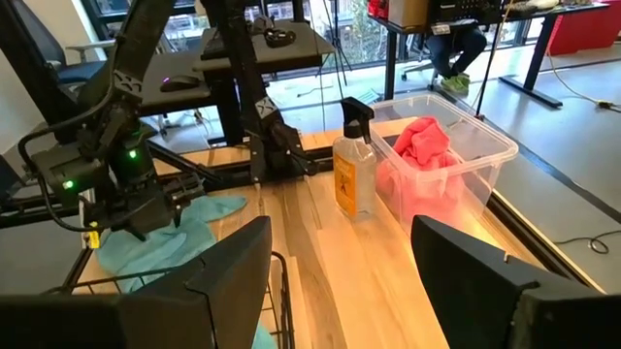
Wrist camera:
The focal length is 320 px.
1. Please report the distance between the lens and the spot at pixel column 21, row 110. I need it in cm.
It's about 283.5 cm away.
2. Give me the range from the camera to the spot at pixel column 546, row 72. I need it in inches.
Around 131.6 in.
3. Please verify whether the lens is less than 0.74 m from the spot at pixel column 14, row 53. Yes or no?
yes
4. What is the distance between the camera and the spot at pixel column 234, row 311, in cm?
7.1 cm.
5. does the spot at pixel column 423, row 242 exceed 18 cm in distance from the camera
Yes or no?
no
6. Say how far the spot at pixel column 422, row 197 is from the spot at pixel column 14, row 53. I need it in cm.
Somewhere around 66.8 cm.
